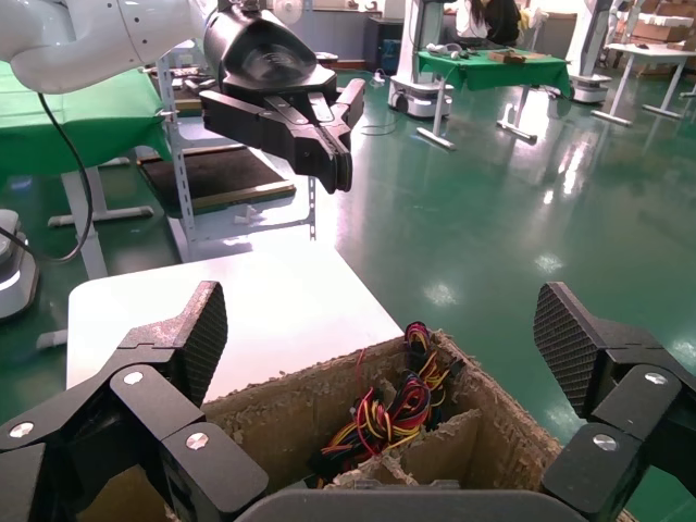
**Question:** How much distance separates the camera from point (275, 431) in m?
**Answer:** 0.44 metres

**Question:** which of point (545, 181) and point (497, 410) does the camera see from farther away
**Answer:** point (545, 181)

**Question:** How far does the box @ (265, 419) lie from the point of view of this shot in m?
**Answer:** 0.43 metres

**Question:** Work out how far point (380, 72) is from the camera's viewpoint. I need it in m.
**Answer:** 5.75 metres

